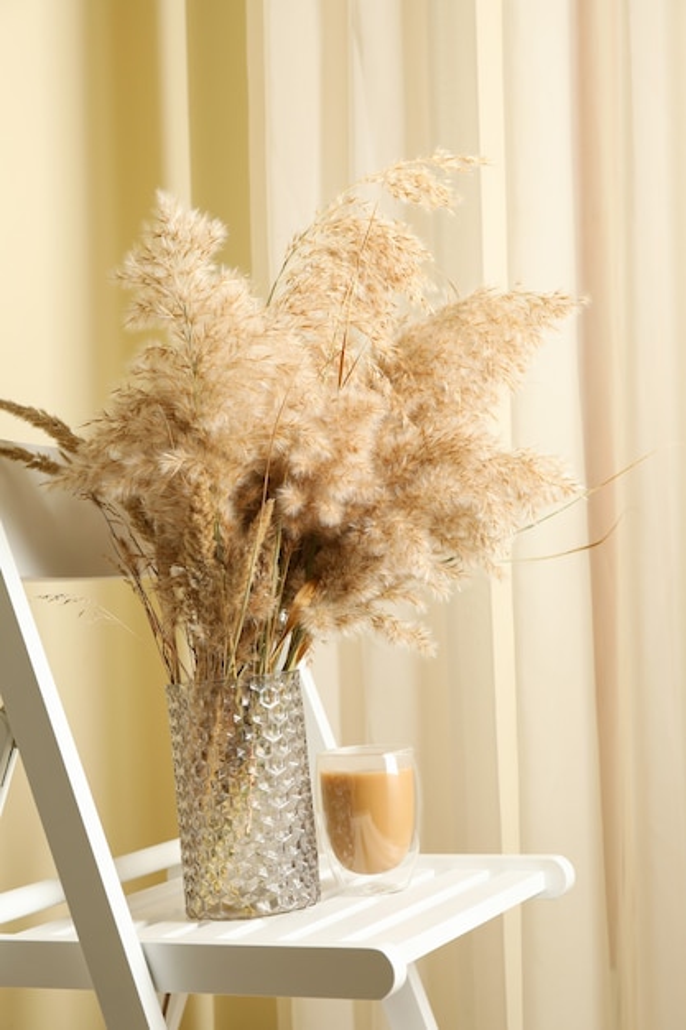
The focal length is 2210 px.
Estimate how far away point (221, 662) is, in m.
1.707
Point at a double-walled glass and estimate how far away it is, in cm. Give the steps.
Position in the image: (369, 815)
Endpoints: (364, 746), (375, 892)
Span in the image = √((375 - 364)² + (892 - 746)²) = 146 px
Physical span ≈ 11.7 cm
Distance = focal length × physical span / span in the image = 2210 × 11.7 / 146 = 177.1 cm
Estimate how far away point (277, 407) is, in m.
1.645
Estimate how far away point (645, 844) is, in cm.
223.6
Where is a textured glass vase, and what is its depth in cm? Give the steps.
Position in the image: (244, 797)
Endpoints: (234, 682), (254, 915)
Span in the image = √((254 - 234)² + (915 - 682)²) = 234 px
Physical span ≈ 18.1 cm
Distance = focal length × physical span / span in the image = 2210 × 18.1 / 234 = 170.9 cm
